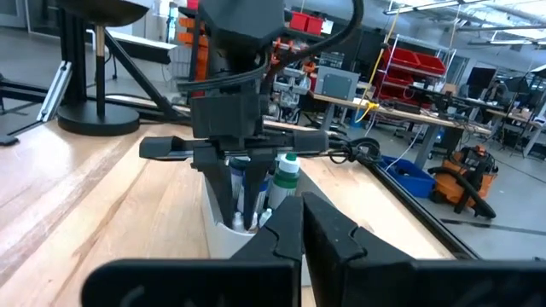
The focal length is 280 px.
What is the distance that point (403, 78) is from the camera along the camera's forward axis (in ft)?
11.997

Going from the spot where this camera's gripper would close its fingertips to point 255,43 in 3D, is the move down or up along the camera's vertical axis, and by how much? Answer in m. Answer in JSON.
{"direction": "up", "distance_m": 0.102}

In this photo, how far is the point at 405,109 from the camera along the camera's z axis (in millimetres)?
2520

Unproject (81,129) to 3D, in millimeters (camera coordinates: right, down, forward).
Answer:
(-375, -51, 536)

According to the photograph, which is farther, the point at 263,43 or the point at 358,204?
the point at 358,204

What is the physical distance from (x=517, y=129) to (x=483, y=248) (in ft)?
13.165

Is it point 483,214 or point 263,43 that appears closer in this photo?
point 263,43

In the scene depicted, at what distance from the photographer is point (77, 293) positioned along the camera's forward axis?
0.240 metres

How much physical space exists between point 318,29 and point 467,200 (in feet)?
6.336

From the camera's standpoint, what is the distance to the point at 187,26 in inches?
94.40

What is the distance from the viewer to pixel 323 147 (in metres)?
0.263

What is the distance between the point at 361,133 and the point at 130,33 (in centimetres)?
350.7

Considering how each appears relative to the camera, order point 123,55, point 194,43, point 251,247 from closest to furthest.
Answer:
point 251,247 < point 123,55 < point 194,43

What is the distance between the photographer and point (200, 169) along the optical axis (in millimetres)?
263

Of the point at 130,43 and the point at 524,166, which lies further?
the point at 524,166

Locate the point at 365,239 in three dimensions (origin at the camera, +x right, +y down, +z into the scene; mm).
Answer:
(22, 21, 68)

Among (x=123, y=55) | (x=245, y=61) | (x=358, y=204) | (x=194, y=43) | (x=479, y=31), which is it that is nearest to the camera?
(x=245, y=61)

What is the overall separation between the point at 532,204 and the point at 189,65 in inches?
151.22

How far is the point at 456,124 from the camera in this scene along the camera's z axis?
2.526 m

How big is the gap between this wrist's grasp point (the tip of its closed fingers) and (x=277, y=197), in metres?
0.268

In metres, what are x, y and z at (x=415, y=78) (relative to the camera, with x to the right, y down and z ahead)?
(1.877, -1.016, 3.672)

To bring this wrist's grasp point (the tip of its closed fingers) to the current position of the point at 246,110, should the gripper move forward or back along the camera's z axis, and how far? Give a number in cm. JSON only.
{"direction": "forward", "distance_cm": 10.5}

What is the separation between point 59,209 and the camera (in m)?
0.336

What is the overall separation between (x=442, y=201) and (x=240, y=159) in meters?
2.779

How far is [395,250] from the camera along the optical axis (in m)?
0.064

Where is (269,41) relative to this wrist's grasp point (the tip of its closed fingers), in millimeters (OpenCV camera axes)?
(-14, -106, 103)

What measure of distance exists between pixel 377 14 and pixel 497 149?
3.534 metres
